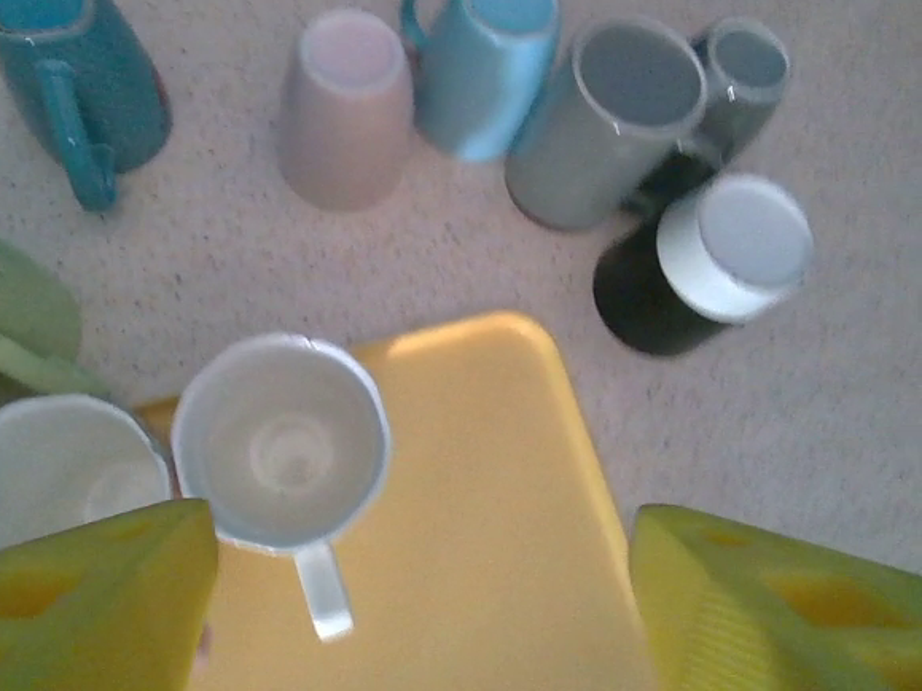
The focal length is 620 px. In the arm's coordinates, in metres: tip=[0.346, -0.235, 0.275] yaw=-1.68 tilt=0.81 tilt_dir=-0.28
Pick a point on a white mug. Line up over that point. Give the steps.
White mug: pixel (282, 440)
Going straight down, the gripper lands at: (350, 522)
Error right in the image ≈ -0.032 m
Error up in the image ≈ 0.041 m
Image right, in the arm's axes = (cos(yaw), sin(yaw)) = (cos(-1.68), sin(-1.68)) = (-0.109, -0.994)
Image up, in the arm's axes = (-sin(yaw), cos(yaw)) = (0.994, -0.109)
Move = error right × image right + error up × image up = -0.032 × (-0.109, -0.994) + 0.041 × (0.994, -0.109) = (0.044, 0.027) m
Goal = tip + move = (0.346, -0.235) + (0.044, 0.027) = (0.390, -0.208) m
Length of the move = √(0.044² + 0.027²) = 0.052 m
Lined up before the move (within 0.02 m)? 0.052 ≥ 0.02, so no
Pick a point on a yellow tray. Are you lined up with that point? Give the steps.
Yellow tray: pixel (461, 532)
Going straight down, the gripper lands at: (350, 522)
Error right in the image ≈ 0.069 m
Error up in the image ≈ -0.006 m
Image right, in the arm's axes = (cos(yaw), sin(yaw)) = (cos(-1.68), sin(-1.68)) = (-0.109, -0.994)
Image up, in the arm's axes = (-sin(yaw), cos(yaw)) = (0.994, -0.109)
Move = error right × image right + error up × image up = 0.069 × (-0.109, -0.994) + (-0.006) × (0.994, -0.109) = (-0.013, -0.068) m
Goal = tip + move = (0.346, -0.235) + (-0.013, -0.068) = (0.333, -0.303) m
Length of the move = √((-0.013)² + (-0.068)²) = 0.069 m
Lined up (within 0.02 m)? 0.069 ≥ 0.02, so no
